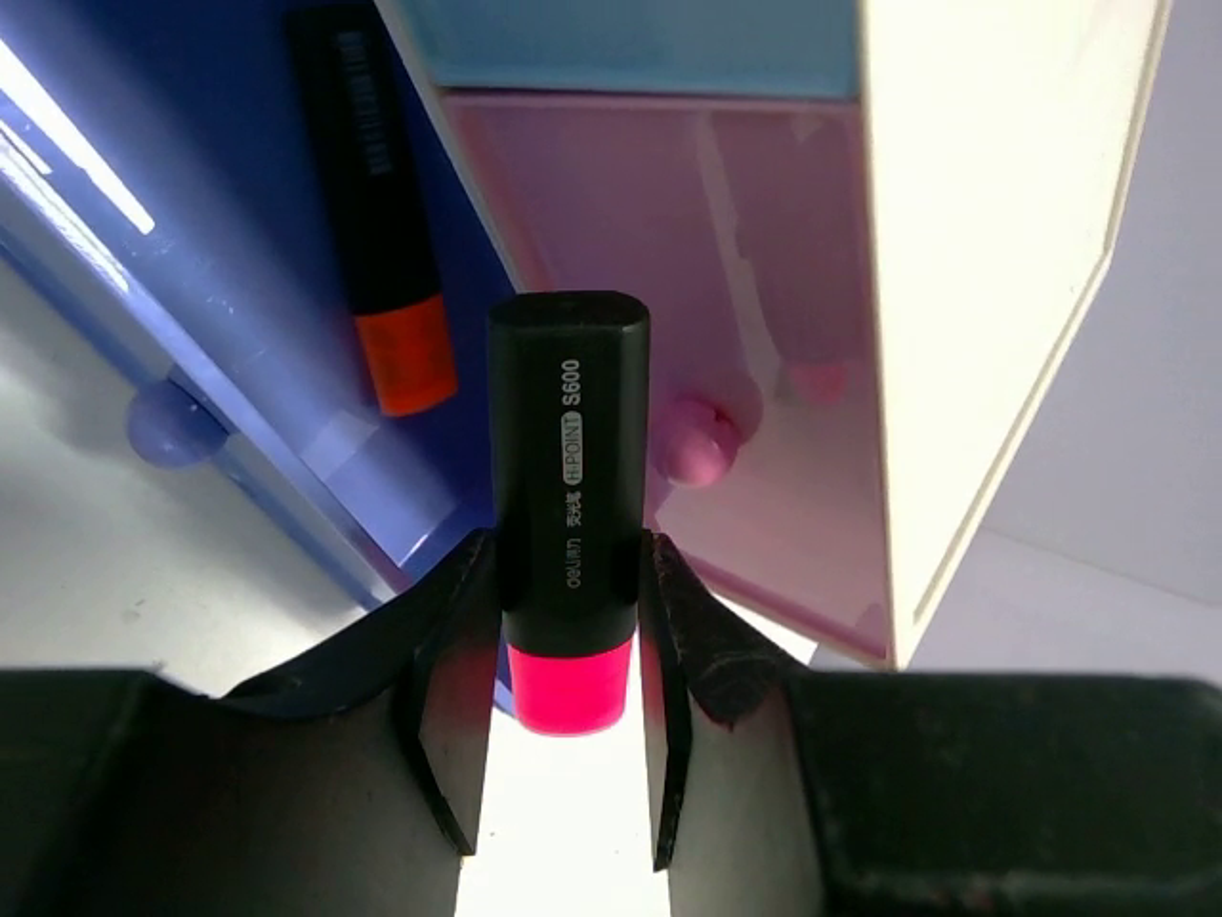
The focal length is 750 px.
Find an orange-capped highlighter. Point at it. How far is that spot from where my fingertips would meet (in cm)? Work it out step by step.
Where the fingertips would meet: at (569, 550), depth ~ 14.9 cm
Orange-capped highlighter: at (337, 42), depth ~ 18.4 cm
Forward = object depth - fingertip depth = 18.4 - 14.9 = 3.5 cm
Right of the fingertips ~ -5.9 cm
Down from the fingertips ~ -12.2 cm
Total distance = sqrt(forward**2 + right**2 + down**2) = sqrt(3.5**2 + (-5.9)**2 + (-12.2)**2) = 14.0 cm
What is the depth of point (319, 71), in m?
0.185
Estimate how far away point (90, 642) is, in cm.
19.3
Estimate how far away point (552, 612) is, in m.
0.134
